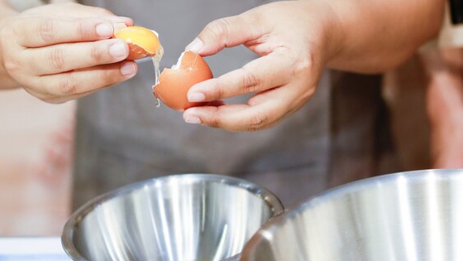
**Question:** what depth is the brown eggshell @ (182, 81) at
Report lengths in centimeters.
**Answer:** 69.5

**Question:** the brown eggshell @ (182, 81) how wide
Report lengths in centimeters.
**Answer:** 4.4

